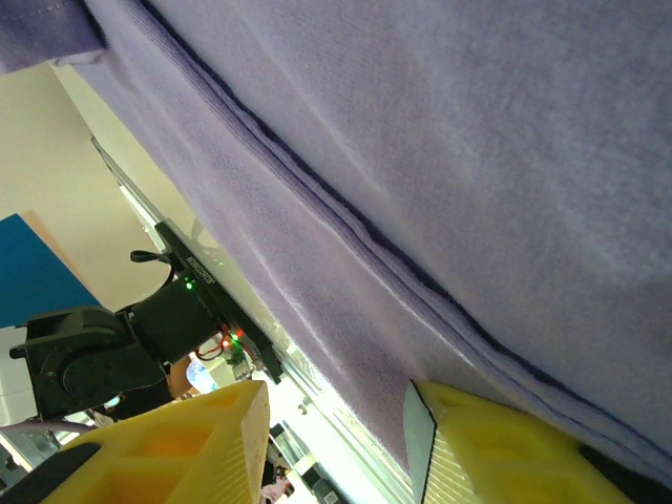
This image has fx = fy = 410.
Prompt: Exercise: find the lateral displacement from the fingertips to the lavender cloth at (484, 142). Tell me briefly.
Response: 16 mm to the right.

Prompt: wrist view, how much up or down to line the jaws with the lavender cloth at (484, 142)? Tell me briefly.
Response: Move 62 mm up.

